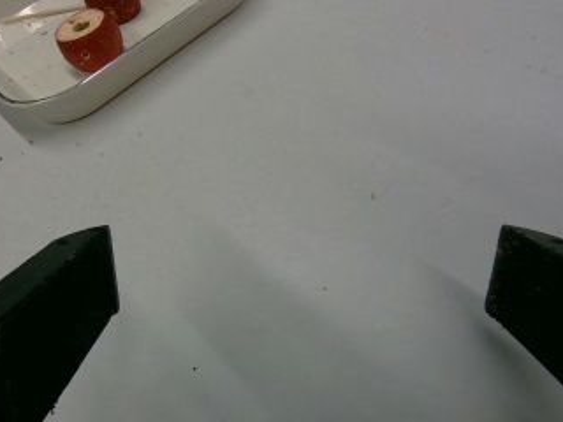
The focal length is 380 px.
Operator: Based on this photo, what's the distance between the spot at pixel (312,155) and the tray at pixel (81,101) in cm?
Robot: 10.7cm
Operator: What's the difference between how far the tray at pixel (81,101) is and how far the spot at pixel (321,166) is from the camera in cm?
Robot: 2.6cm
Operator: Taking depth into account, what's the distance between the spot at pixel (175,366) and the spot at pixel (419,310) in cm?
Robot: 7.0cm
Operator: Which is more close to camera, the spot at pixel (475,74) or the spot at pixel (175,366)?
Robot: the spot at pixel (175,366)
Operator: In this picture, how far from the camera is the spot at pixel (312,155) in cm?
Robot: 14.3cm
